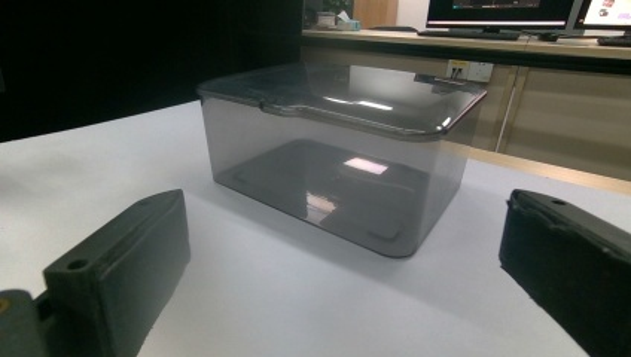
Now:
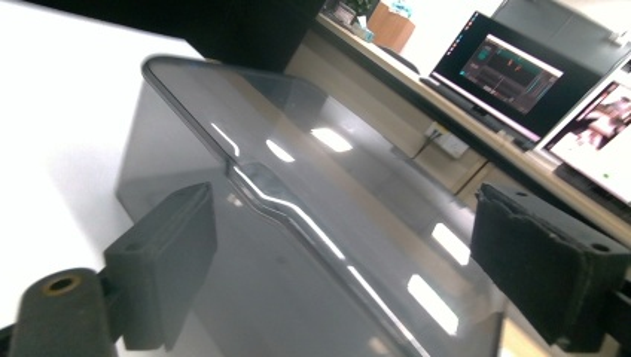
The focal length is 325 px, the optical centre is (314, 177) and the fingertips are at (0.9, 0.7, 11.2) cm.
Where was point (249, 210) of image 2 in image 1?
[282, 120]
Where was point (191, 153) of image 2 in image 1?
[242, 116]
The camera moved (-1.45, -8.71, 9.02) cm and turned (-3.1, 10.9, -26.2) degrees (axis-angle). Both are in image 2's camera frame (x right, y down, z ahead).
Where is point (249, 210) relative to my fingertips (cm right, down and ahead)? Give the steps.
Match in image 1: (282, 120)
Lens distortion: small
With the camera's turn undone = (282, 120) rotated by (3.1, -10.9, 26.2) degrees = (253, 77)
Disparity in y = 77 − 210 = -133 px
Pixels from centre = 77 − 177 = -100 px
Depth = (focal length × move down − pixels from centre × move ahead) / disparity = (325 × (-8.71) − (-100) × 9.02) / (-133) = (-2830.75 − (-902)) / (-133) = -1928.75 / (-133) = 14.5 cm
Right of the camera = (x − centre x) × depth / focal length = (249 − 314) × 14.5 / 325 = -2.9 cm
Down from the camera = (y − centre y) × depth / focal length = (210 − 177) × 14.5 / 325 = 1.5 cm
From the fingertips = (right, down, depth) − fingertips = (-2.9, 1.5, 14.5) − (0.9, 0.7, 11.2) = (-3.8, 0.8, 3.3) cm
Would closing now pinch that exact spot? no
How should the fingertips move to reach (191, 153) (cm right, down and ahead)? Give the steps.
Match in image 1: (242, 116)
Lens distortion: small
With the camera's turn undone = (242, 116) rotated by (3.1, -10.9, 26.2) degrees = (216, 52)
Disparity in y = 52 − 153 = -101 px
Pixels from centre = 52 − 177 = -125 px
Depth = (focal length × move down − pixels from centre × move ahead) / disparity = (325 × (-8.71) − (-125) × 9.02) / (-101) = (-2830.75 − (-1127.5)) / (-101) = -1703.25 / (-101) = 16.9 cm
Right of the camera = (x − centre x) × depth / focal length = (191 − 314) × 16.9 / 325 = -6.4 cm
Down from the camera = (y − centre y) × depth / focal length = (153 − 177) × 16.9 / 325 = -1.2 cm
From the fingertips = (right, down, depth) − fingertips = (-6.4, -1.2, 16.9) − (0.9, 0.7, 11.2) = (-7.3, -1.9, 5.7) cm
Would closing now pinch that exact spot? no
